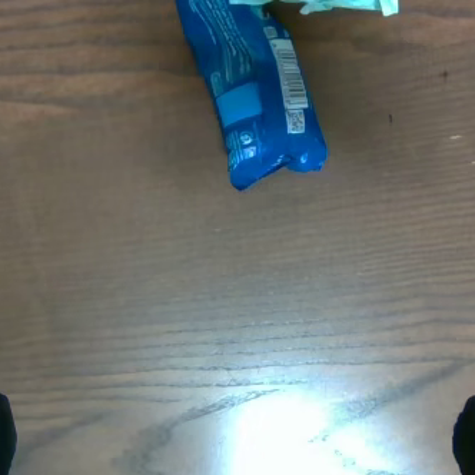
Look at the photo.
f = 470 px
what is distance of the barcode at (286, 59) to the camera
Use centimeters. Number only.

23.2

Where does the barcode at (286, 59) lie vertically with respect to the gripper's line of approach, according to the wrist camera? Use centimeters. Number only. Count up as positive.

6.0

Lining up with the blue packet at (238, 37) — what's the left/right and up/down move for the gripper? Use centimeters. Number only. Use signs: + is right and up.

[0.4, 6.9]

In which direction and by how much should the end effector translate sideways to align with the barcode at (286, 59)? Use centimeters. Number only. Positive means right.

2.8

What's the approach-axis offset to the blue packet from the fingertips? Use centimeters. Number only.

18.8

